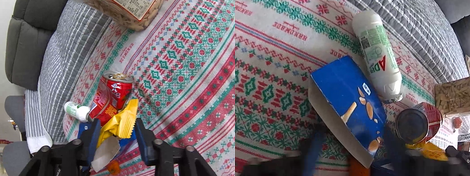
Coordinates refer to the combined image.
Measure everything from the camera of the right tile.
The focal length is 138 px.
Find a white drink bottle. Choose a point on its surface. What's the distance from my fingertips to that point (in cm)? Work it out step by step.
Where the fingertips would meet: at (354, 127), depth ≈ 13.1 cm
White drink bottle: at (377, 54), depth ≈ 15.3 cm
Ahead = object depth − fingertip depth = 15.3 − 13.1 = 2.2 cm
Right of the fingertips ≈ 2.7 cm
Down from the fingertips ≈ -7.7 cm
Total distance = √(ahead² + right² + down²) = √(2.2² + 2.7² + (-7.7)²) = 8.5 cm
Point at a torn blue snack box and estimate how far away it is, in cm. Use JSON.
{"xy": [349, 106], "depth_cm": 12.1}
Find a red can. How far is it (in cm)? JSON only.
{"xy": [419, 123], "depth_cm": 17.2}
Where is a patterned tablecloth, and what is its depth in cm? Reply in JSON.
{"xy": [246, 66], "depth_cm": 9.4}
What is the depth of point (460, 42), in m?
0.72
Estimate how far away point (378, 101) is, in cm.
16.5
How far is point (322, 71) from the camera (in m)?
0.11
